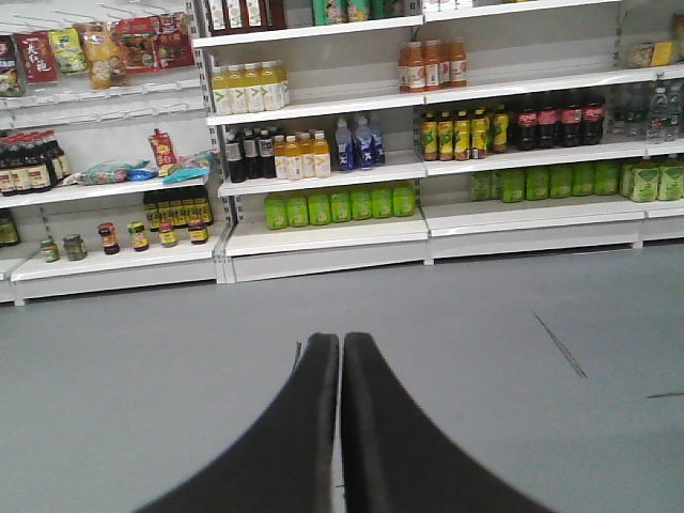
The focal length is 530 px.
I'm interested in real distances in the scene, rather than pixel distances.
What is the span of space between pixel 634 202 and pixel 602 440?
1.372m

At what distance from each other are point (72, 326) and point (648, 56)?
8.528ft

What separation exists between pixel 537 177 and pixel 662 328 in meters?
0.909

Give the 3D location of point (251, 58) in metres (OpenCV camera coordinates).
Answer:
(-0.391, -0.821, 2.371)

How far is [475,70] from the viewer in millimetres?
2412

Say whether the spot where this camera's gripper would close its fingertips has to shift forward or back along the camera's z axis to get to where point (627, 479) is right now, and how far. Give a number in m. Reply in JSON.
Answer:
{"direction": "forward", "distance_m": 1.080}

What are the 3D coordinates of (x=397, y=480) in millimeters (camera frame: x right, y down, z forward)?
(7, 29, 64)

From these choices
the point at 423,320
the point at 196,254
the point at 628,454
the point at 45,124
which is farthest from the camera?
the point at 45,124

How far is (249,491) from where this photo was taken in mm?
61

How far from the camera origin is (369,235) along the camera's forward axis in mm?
2303

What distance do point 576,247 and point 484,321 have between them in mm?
742

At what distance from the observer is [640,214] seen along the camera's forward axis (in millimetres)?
2237

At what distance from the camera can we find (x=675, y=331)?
170.4 cm

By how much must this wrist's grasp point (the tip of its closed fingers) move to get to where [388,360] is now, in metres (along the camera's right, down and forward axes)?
(0.159, 0.357, 1.592)

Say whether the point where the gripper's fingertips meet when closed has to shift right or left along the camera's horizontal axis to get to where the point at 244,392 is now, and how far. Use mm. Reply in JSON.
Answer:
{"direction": "left", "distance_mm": 293}

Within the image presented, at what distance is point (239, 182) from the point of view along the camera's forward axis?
236.7 centimetres

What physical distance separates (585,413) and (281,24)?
1802mm

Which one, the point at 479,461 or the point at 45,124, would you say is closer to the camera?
the point at 479,461

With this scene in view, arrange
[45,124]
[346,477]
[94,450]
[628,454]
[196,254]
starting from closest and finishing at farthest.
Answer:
1. [346,477]
2. [628,454]
3. [94,450]
4. [196,254]
5. [45,124]

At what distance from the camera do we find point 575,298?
1.950m

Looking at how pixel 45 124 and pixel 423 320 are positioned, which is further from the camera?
pixel 45 124

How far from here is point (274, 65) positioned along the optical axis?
2180mm

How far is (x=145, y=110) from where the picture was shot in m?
2.473

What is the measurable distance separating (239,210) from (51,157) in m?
0.853

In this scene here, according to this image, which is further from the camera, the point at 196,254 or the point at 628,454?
the point at 196,254

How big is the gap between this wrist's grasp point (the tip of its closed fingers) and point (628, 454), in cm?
142.2

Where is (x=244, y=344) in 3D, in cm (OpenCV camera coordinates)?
(-33.8, 36.8, 188.4)
